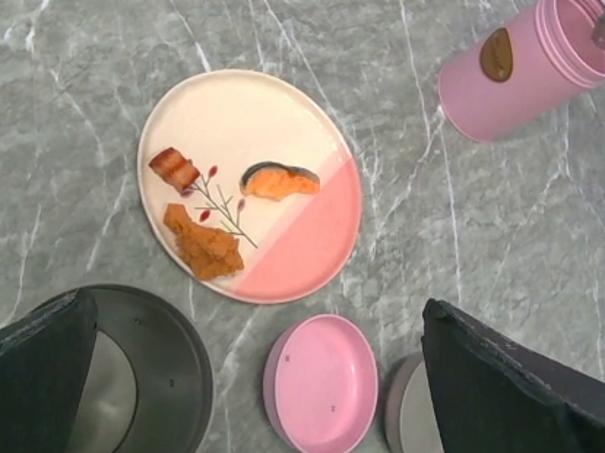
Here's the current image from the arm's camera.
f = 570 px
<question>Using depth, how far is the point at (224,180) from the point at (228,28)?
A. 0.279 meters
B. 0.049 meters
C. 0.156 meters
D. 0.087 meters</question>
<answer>C</answer>
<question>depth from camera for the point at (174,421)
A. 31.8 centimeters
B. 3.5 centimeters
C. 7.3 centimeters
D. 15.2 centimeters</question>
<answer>A</answer>
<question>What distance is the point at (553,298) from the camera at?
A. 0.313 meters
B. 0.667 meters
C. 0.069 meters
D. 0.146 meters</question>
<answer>B</answer>
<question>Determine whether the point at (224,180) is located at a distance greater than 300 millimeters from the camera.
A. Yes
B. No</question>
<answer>A</answer>
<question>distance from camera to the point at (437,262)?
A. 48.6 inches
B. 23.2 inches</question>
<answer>B</answer>
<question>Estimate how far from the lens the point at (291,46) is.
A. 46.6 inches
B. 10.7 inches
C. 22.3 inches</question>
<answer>C</answer>
